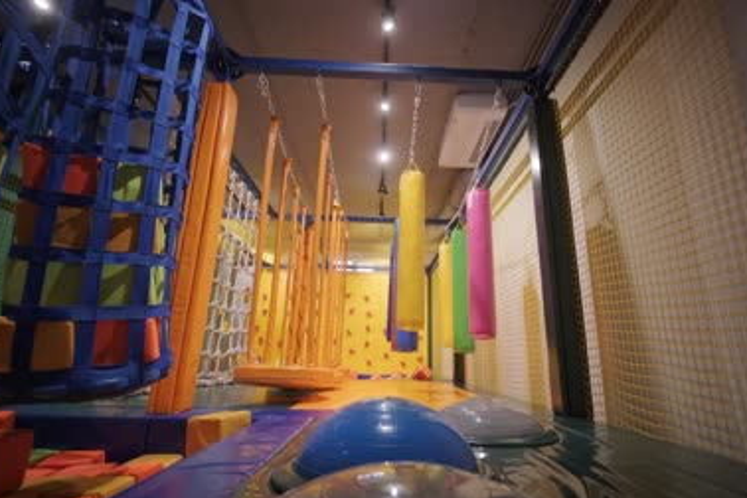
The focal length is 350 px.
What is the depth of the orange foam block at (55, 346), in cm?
88.9
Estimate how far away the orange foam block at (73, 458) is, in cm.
152.0
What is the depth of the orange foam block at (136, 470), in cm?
133.4
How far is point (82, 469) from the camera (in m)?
1.367
